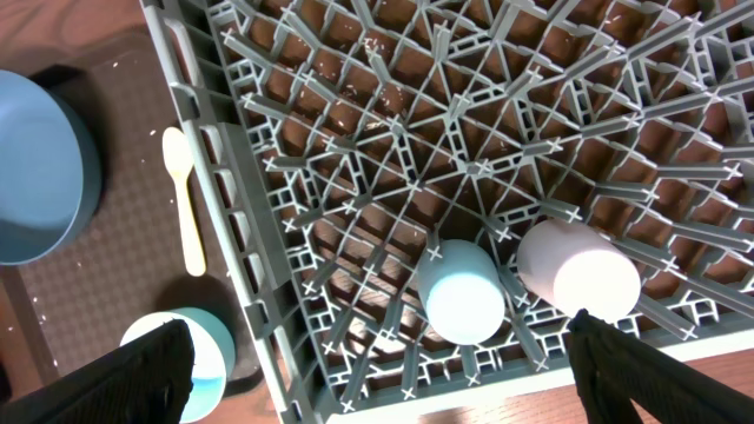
In the gripper's forward direction, the gap from the tips to the yellow spoon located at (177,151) measures 12.6 in.
To grasp the yellow spoon, the jaws have to slide left.
